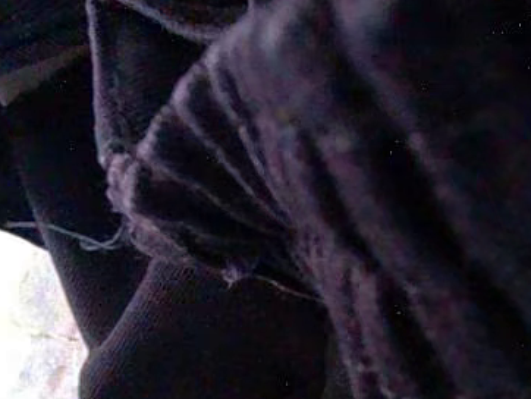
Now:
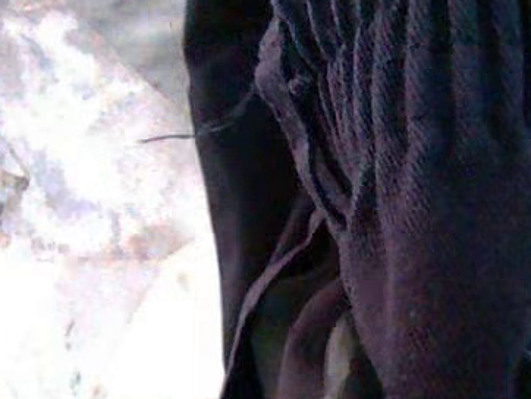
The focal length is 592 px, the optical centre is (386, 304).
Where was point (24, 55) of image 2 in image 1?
out of view
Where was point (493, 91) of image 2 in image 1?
moved
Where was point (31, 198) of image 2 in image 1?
out of view
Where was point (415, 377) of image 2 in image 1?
moved
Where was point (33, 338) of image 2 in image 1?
out of view
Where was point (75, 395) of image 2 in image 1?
out of view
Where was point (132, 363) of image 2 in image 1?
out of view
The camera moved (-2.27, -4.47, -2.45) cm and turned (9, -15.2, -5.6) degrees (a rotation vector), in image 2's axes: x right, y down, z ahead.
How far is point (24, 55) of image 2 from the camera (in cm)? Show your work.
Same point in image 1: out of view, so can't triangulate
Estimated depth ≈ 85.2 cm
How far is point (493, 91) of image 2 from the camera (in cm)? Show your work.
Same point in image 1: it moved, so can't triangulate
Estimated depth ≈ 6.3 cm
